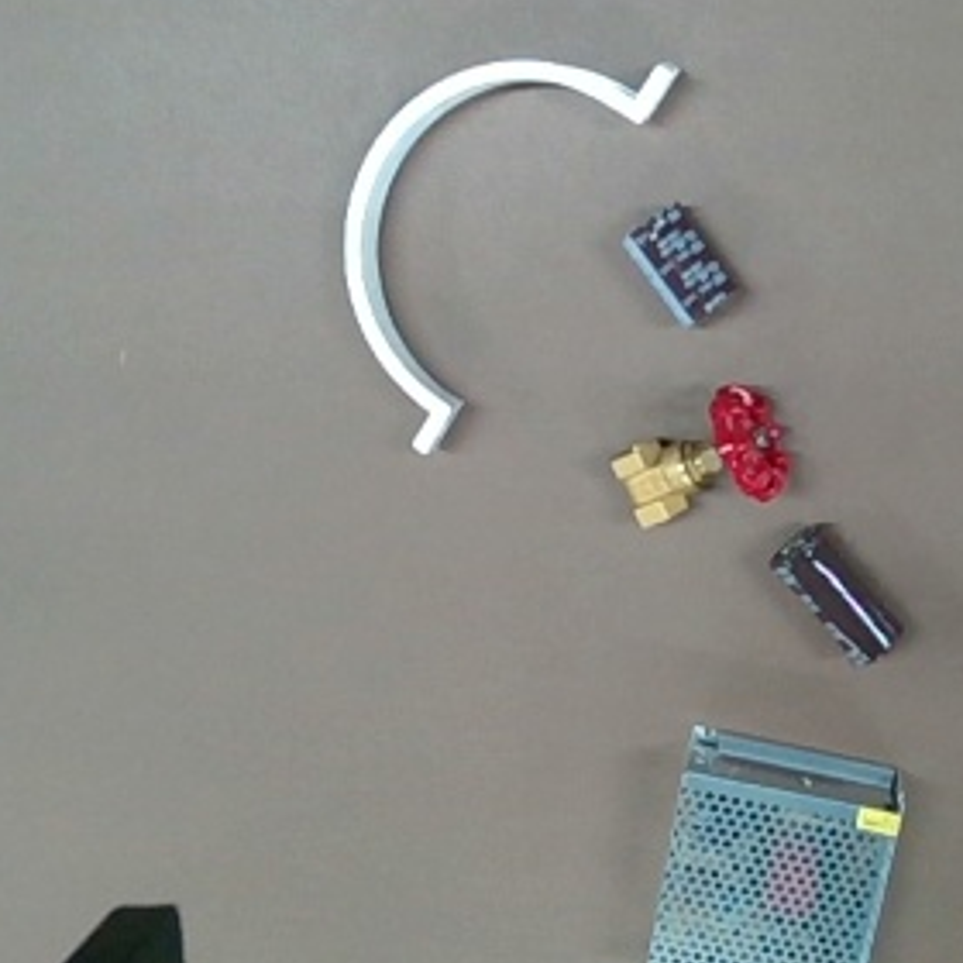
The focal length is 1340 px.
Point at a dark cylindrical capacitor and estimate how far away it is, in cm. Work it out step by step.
Position in the image: (837, 600)
Endpoints: (788, 535), (888, 649)
Size in the image = √((888 − 788)² + (649 − 535)²) = 152 px
Physical size ≈ 6.6 cm
Distance = focal length × physical size / size in the image = 1340 × 6.6 / 152 = 58.2 cm
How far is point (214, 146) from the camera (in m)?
0.60
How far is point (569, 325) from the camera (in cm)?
59.9
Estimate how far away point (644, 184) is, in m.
0.58
